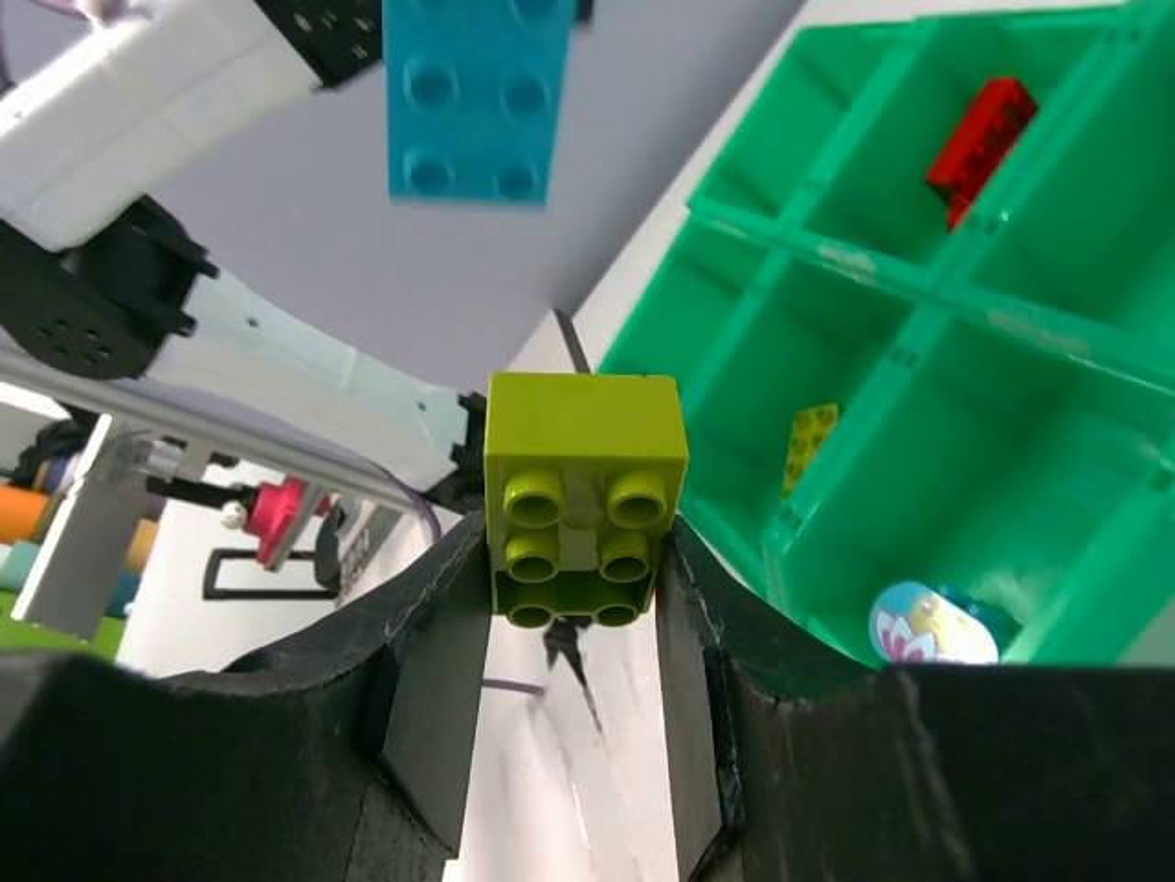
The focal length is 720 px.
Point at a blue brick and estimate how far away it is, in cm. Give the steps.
Pixel: (474, 65)
Edge pixels: (388, 102), (559, 102)
Span in pixels = 559 - 388 = 171 px
Real span ≈ 3.1 cm
Depth = focal length * real span / span in pixels = 720 * 3.1 / 171 = 13.1 cm
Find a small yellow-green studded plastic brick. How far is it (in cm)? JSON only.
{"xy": [584, 449], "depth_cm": 11.7}
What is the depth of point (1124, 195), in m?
0.311
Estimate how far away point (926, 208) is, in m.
0.423
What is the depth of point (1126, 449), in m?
0.301
